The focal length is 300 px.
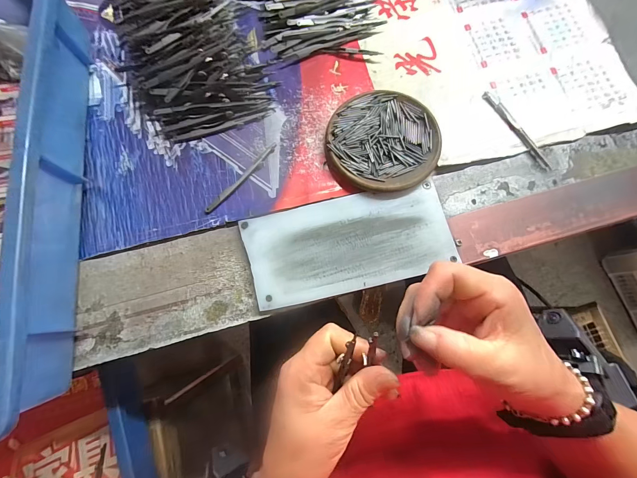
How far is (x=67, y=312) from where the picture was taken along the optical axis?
27.3 cm

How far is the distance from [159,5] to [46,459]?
61.3cm

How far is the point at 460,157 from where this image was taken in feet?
1.029

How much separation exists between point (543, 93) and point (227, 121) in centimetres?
35.0

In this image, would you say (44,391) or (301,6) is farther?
(301,6)

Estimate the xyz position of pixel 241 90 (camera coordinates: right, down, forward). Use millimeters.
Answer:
(-84, -162, 324)

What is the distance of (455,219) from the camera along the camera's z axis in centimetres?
30.1

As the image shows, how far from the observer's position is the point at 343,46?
1.139 feet

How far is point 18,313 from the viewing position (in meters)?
0.221

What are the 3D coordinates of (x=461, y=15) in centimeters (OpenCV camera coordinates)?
(17.3, -27.0, 36.0)

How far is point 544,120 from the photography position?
0.323 m

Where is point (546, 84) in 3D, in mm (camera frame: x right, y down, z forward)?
(254, -172, 333)

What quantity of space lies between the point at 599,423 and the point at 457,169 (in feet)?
0.764

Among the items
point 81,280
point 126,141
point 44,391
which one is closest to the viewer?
point 44,391

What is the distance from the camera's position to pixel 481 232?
0.975 feet

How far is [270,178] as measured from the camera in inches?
12.48

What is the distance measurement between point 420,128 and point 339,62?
0.127m

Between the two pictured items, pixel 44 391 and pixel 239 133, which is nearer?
pixel 44 391

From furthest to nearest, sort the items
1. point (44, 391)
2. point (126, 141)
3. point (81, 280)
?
point (126, 141) → point (81, 280) → point (44, 391)

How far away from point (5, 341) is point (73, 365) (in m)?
0.080

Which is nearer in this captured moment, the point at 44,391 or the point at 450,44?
the point at 44,391

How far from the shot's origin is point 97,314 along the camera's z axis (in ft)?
0.954

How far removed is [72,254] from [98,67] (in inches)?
8.95
